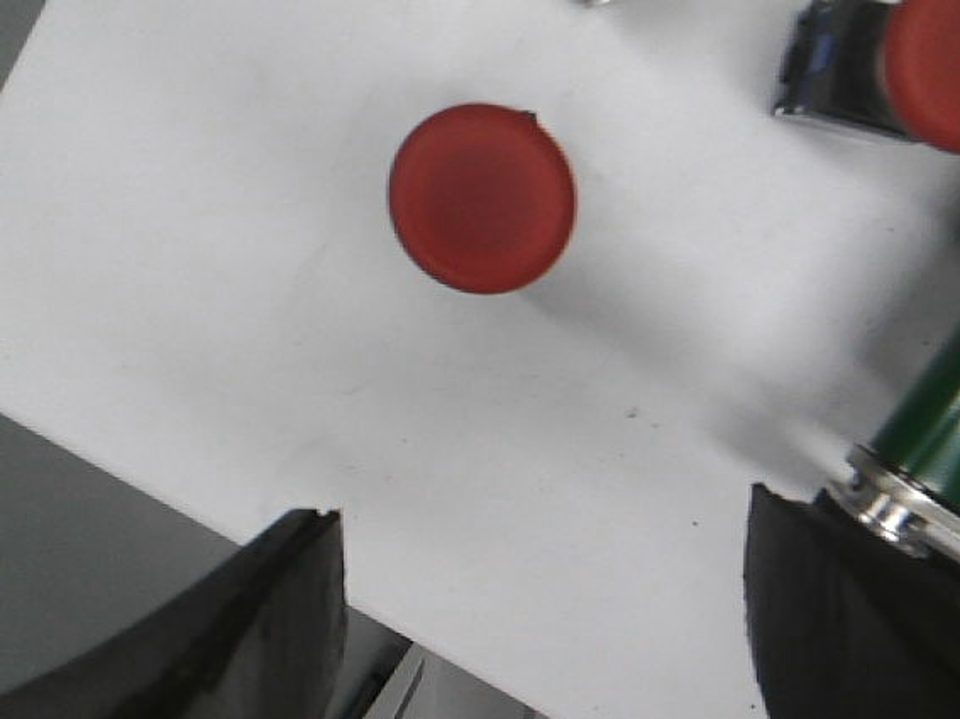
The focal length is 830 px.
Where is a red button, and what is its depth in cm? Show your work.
Pixel: (483, 186)
Edge pixels: (482, 104), (482, 291)
Size in pixels = 291 - 104 = 187 px
Actual size ~ 3.7 cm
Distance from the camera = focal length * actual size / size in pixels = 830 * 3.7 / 187 = 16.4 cm
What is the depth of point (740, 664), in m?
0.285
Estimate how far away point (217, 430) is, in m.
0.256
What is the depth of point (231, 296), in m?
0.245
